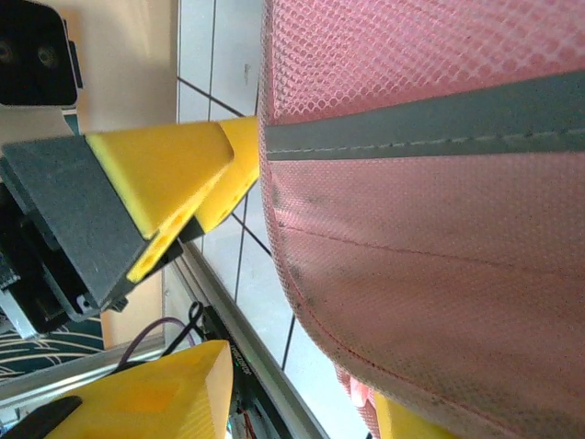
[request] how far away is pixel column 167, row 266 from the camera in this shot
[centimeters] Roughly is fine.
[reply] About 63 cm
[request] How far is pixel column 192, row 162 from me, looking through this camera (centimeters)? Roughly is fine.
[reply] About 13 cm
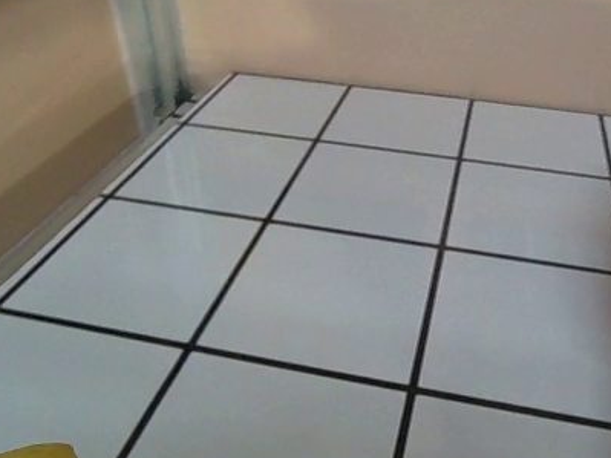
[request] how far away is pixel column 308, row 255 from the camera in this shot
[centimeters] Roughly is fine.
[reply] About 32 cm
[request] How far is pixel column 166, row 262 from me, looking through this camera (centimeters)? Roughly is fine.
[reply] About 32 cm
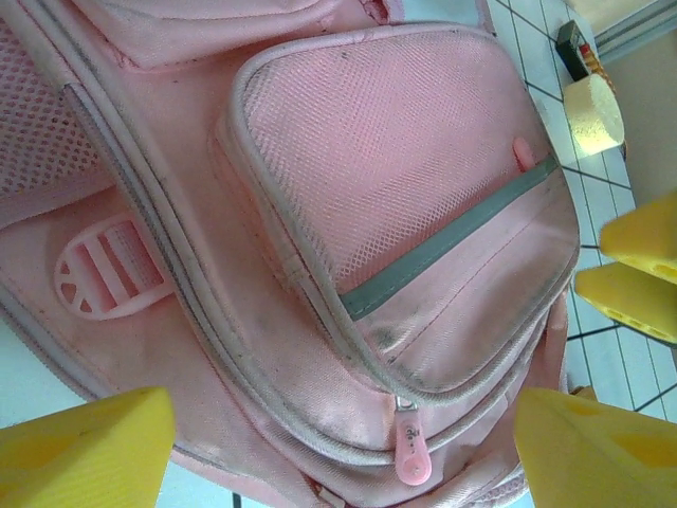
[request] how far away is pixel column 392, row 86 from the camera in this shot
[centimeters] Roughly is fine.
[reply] About 18 cm
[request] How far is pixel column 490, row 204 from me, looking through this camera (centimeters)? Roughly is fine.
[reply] About 20 cm
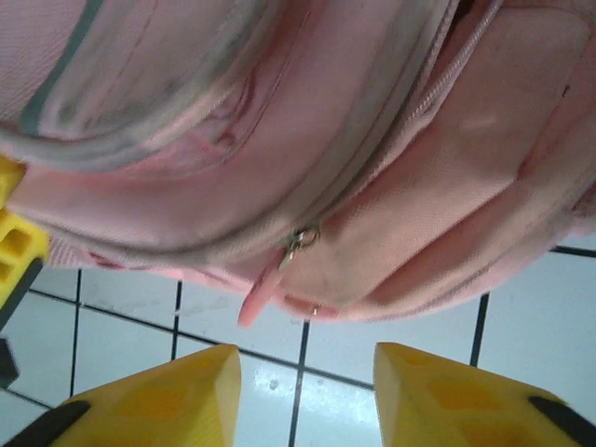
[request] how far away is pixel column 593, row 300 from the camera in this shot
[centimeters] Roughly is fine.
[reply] About 19 cm
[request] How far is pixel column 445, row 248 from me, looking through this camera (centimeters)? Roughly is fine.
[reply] About 11 cm
